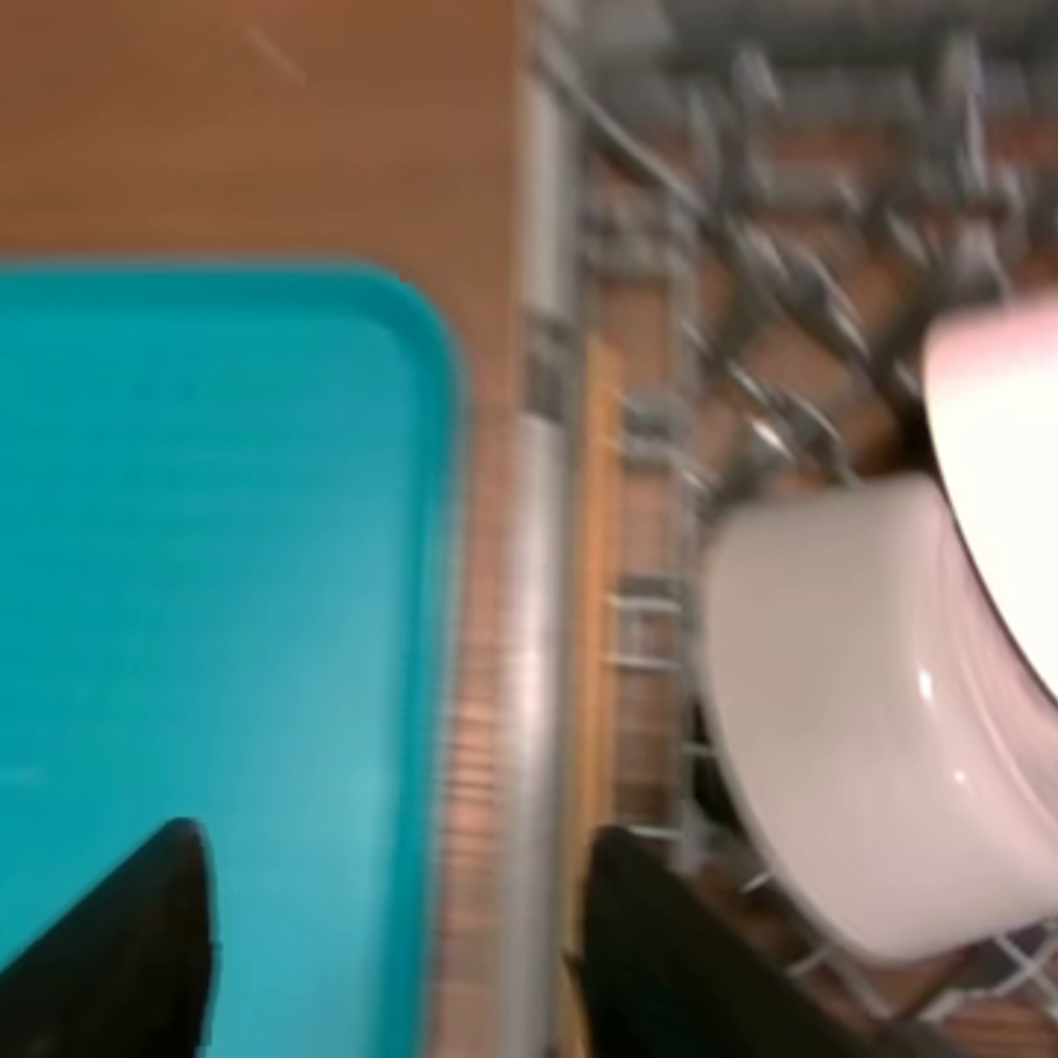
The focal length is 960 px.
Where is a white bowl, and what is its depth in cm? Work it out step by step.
Position in the image: (938, 806)
Endpoints: (747, 825), (1009, 641)
Span in pixels = sqrt((1009 - 747)^2 + (825 - 641)^2) = 320 px
Actual span: about 7.1 cm
Depth = focal length * actual span / span in pixels = 960 * 7.1 / 320 = 21.3 cm
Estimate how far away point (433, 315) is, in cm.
35.6
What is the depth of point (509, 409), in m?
0.354
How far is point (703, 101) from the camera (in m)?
0.340
